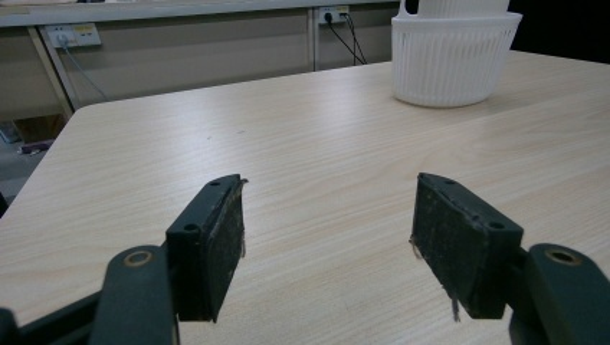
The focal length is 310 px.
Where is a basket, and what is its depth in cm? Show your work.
Pixel: (453, 61)
Edges: (392, 53), (505, 53)
Size in the image = 505 − 392 = 113 px
Real size ≈ 12.4 cm
Distance from the camera = focal length × real size ÷ size in the image = 310 × 12.4 ÷ 113 = 34.0 cm
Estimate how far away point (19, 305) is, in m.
0.164
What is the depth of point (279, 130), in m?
0.347
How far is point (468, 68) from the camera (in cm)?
34.3
